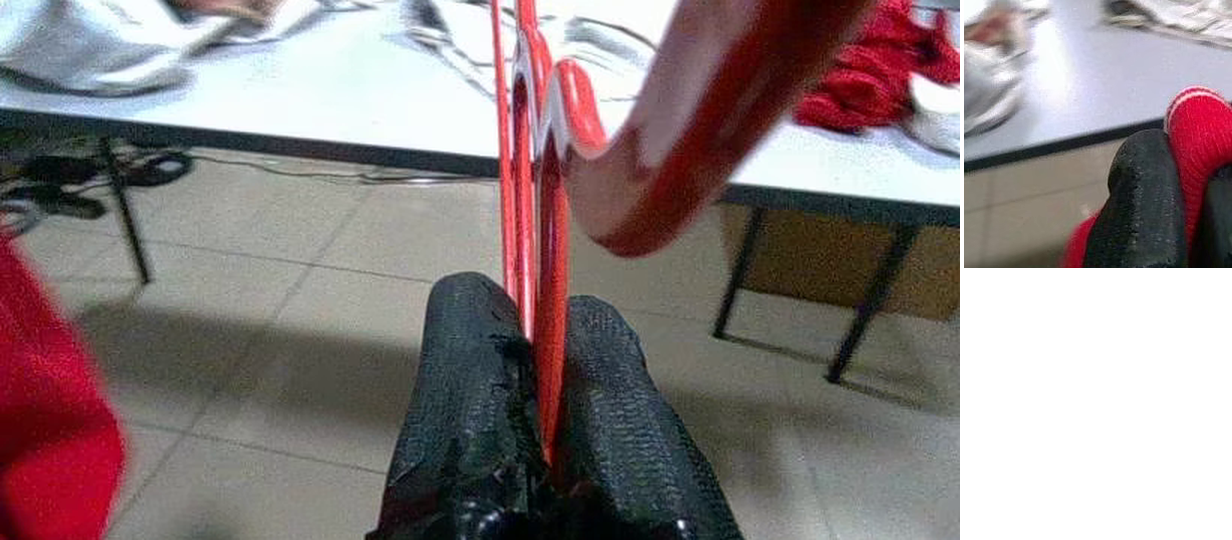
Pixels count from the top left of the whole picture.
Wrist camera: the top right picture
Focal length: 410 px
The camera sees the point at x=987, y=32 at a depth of 0.495 m.
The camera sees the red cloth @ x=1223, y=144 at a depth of 0.068 m.
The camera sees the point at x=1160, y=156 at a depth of 0.072 m.
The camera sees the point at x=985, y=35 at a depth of 0.493 m.
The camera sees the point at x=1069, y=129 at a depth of 0.373 m.
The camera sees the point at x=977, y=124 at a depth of 0.377 m.
